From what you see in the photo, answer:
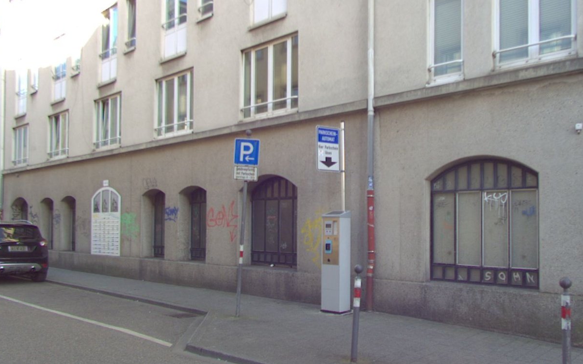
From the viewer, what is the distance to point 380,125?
8.25 meters

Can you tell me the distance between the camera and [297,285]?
9.19 metres

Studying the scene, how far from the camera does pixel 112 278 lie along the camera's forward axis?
45.0 ft

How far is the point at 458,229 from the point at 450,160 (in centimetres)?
104

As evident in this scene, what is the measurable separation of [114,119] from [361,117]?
30.6 feet

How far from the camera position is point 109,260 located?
14064mm

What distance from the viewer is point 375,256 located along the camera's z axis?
26.3 ft

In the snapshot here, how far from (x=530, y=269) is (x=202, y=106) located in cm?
793

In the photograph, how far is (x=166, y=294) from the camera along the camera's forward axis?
1060 centimetres

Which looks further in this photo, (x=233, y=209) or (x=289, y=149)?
(x=233, y=209)

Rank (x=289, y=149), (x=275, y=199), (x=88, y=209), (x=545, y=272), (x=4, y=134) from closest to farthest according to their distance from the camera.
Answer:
1. (x=545, y=272)
2. (x=289, y=149)
3. (x=275, y=199)
4. (x=88, y=209)
5. (x=4, y=134)

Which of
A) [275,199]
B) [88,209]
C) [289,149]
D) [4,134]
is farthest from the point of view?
[4,134]

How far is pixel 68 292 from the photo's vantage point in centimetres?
1145

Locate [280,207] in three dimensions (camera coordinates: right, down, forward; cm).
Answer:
(-22, 52, 1024)

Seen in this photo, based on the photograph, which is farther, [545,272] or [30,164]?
[30,164]

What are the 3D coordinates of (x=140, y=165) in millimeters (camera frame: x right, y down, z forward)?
(-4050, -434, 13308)

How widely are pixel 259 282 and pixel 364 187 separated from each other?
10.2ft

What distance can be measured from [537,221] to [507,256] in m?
0.66

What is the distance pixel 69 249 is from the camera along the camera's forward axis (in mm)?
16761

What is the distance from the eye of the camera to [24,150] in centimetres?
1947

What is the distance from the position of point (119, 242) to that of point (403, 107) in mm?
9408

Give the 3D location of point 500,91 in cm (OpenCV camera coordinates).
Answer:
(300, -125, 689)

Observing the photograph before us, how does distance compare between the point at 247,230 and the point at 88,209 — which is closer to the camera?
the point at 247,230
